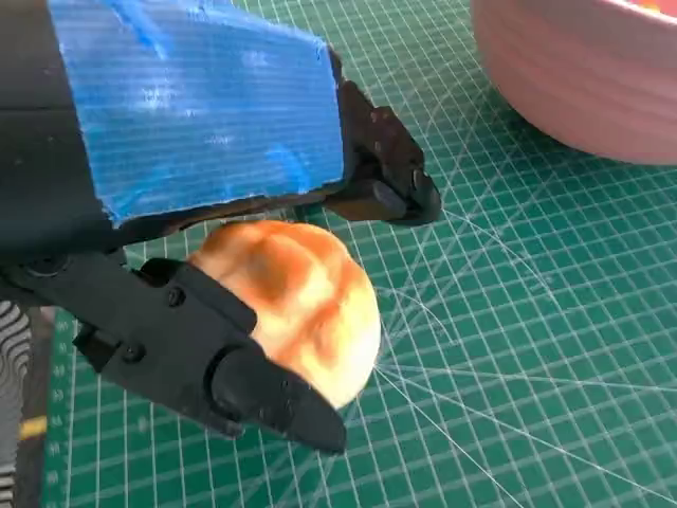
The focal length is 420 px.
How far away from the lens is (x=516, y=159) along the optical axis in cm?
21.9

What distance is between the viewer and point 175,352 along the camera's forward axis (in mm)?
78

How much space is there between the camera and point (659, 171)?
0.21 metres

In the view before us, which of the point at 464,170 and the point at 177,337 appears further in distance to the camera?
the point at 464,170

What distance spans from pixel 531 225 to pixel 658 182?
7.8 centimetres

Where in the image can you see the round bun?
[291,292]

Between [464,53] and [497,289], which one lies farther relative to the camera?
[464,53]

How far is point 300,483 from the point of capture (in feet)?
0.46

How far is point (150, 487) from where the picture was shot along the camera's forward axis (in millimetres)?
140

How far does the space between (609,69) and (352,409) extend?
0.508 ft

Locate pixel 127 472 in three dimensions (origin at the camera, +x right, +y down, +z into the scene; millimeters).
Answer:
(-73, 75, 142)

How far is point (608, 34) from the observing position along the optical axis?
0.14 metres

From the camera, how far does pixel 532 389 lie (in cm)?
15.8

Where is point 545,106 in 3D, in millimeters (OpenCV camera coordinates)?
(91, -66, 180)

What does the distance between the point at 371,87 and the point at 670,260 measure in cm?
17.7

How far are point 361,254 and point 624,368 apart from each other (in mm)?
115

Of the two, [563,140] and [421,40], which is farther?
[421,40]

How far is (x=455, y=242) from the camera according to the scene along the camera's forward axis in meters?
0.19
